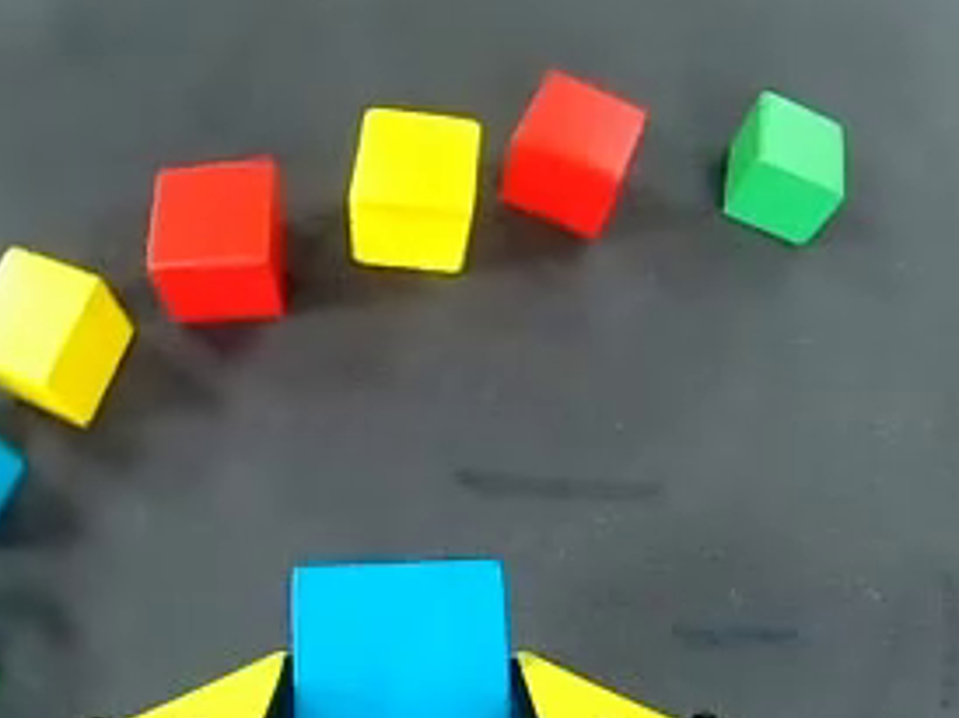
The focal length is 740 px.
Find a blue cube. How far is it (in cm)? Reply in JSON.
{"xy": [393, 646], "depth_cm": 9.8}
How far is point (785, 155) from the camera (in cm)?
18.8
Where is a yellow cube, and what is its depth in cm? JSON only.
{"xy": [43, 334], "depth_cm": 15.7}
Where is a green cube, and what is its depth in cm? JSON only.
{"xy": [792, 155], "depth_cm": 18.9}
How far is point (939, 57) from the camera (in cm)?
25.8
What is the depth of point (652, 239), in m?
0.209
